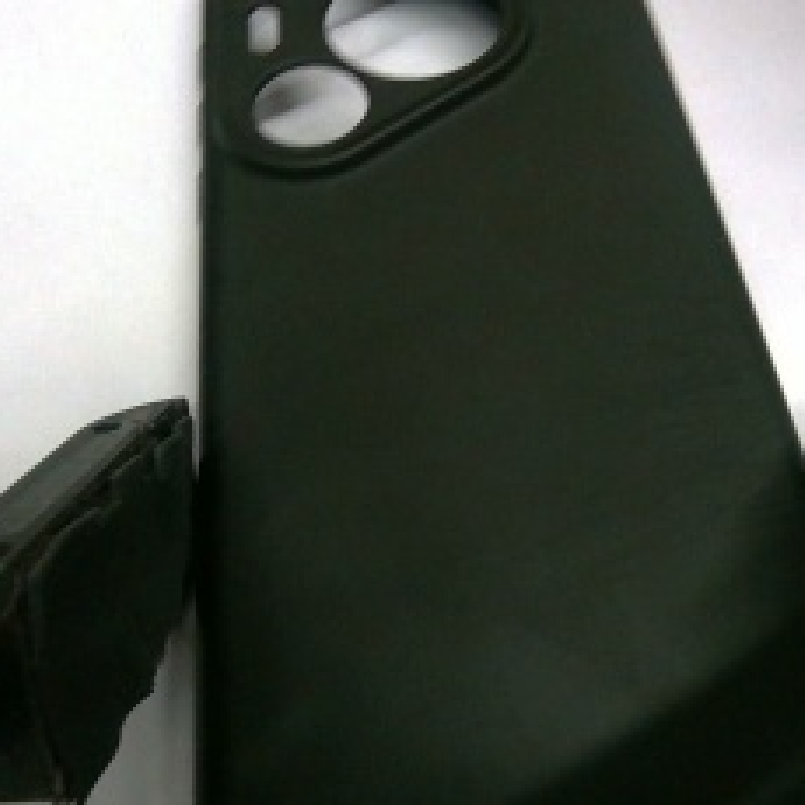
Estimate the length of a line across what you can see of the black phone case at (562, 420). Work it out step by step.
True span ≈ 7.1 cm
Edges: (204, 420), (789, 420)
Span in pixels = 789 - 204 = 585 px
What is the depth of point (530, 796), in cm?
7.5
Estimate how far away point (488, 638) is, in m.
0.082
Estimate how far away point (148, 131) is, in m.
0.129
